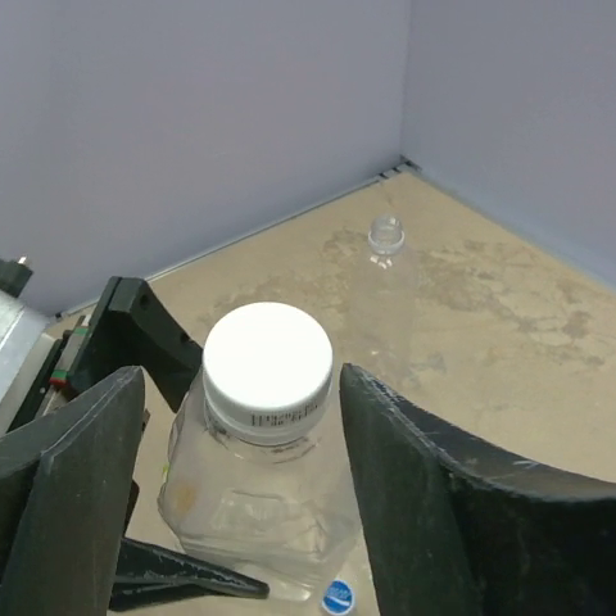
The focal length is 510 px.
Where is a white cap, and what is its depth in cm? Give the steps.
Pixel: (267, 353)
Edges: (267, 303), (267, 444)
Size in the image = 444 - 303 = 141 px
True size ≈ 4.2 cm
Distance from the camera = focal length × true size / size in the image = 510 × 4.2 / 141 = 15.2 cm
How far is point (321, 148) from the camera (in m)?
0.844
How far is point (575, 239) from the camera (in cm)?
66.9
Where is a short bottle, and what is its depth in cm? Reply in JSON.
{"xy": [256, 501], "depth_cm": 17.6}
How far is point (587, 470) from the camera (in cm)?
46.9
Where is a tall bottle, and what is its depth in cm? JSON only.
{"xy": [384, 281], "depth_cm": 47.0}
